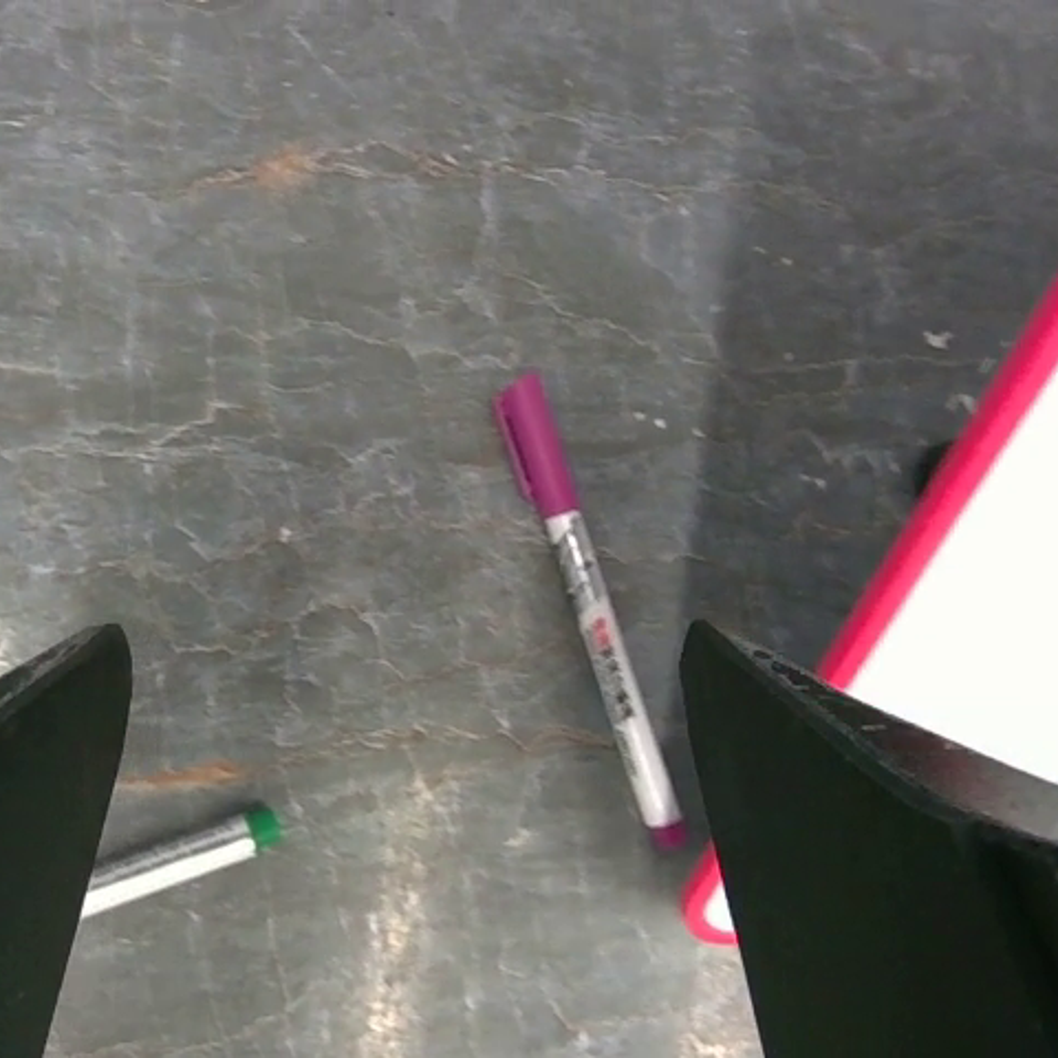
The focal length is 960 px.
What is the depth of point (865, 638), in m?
0.186
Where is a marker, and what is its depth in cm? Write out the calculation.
Pixel: (523, 413)
Edges: (514, 385), (664, 850)
Size in pixels = sqrt((664 - 514)**2 + (850 - 385)**2) = 489 px
Physical size ~ 14.1 cm
Depth = focal length * physical size / size in pixels = 960 * 14.1 / 489 = 27.7 cm
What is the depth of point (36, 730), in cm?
11.1
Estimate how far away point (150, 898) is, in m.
0.237
